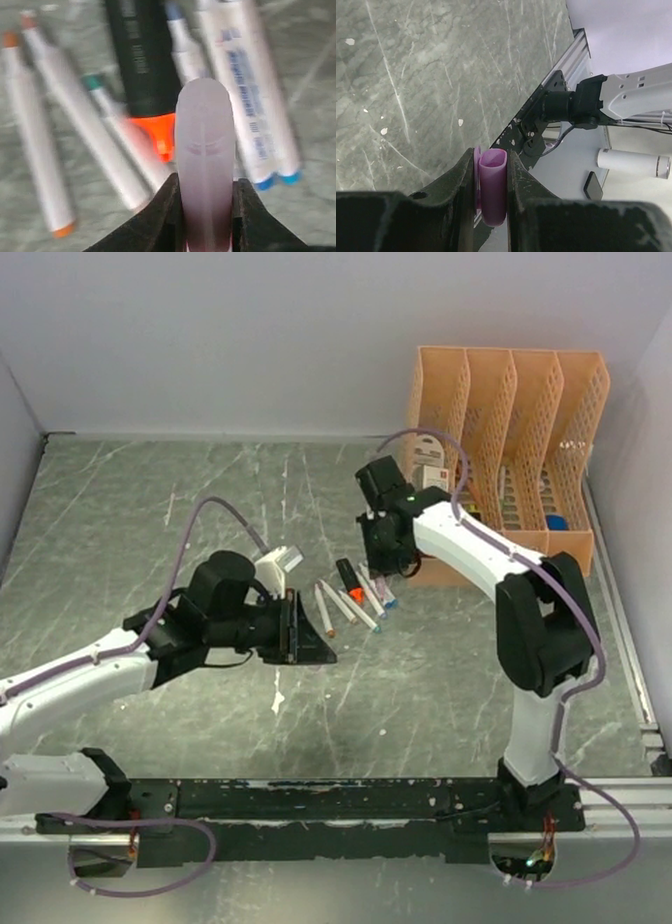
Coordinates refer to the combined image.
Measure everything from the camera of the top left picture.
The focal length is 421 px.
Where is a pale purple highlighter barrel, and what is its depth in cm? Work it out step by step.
Location: (204, 148)
Endpoints: (179, 178), (233, 176)
Span in the image = √((233 − 179)² + (178 − 176)²) = 54 px
True span ≈ 1.7 cm
Depth = focal length × true span ÷ span in the image = 421 × 1.7 ÷ 54 = 13.3 cm
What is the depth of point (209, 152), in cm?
12.6
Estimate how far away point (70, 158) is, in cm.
22.2
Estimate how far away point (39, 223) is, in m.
0.242
